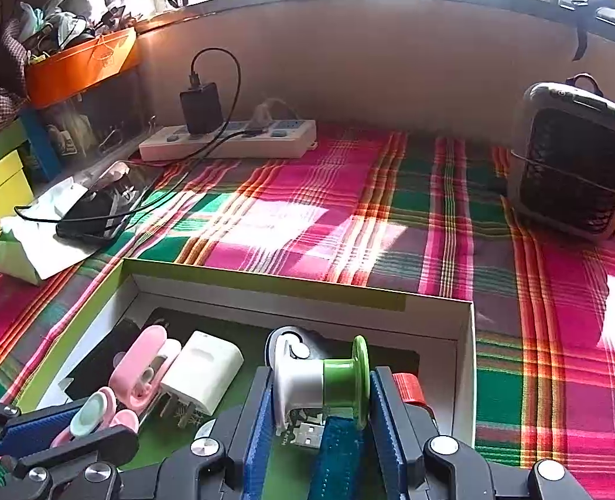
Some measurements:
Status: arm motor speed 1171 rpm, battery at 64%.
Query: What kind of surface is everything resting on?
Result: It is a surface covered with a colourful plaid cloth in pink, green, orange and other colours.
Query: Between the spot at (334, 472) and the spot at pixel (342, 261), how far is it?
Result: approximately 16.4 cm
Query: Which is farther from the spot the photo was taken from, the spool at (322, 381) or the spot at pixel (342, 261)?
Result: the spot at pixel (342, 261)
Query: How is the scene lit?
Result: Bright light falls on parts of the scene, leaving vivid patches next to darker shadows.
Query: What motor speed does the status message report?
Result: The reported arm motor speed is 1171 rpm.
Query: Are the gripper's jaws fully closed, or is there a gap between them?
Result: There is a gap between the jaws, so they are not fully closed.
